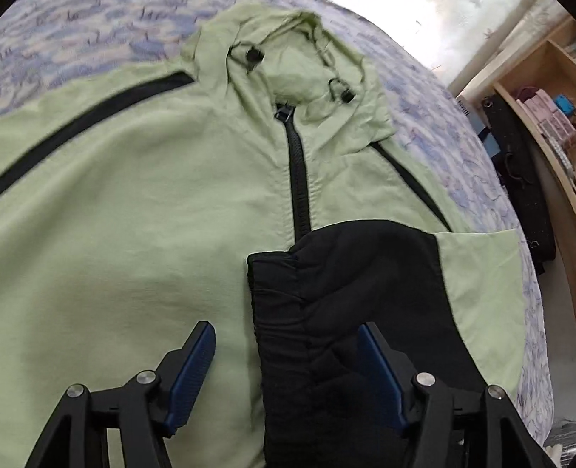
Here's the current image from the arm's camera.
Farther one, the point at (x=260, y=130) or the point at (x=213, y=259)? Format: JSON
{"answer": "point at (x=260, y=130)"}
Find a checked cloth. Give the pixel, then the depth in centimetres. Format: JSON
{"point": null, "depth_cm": null}
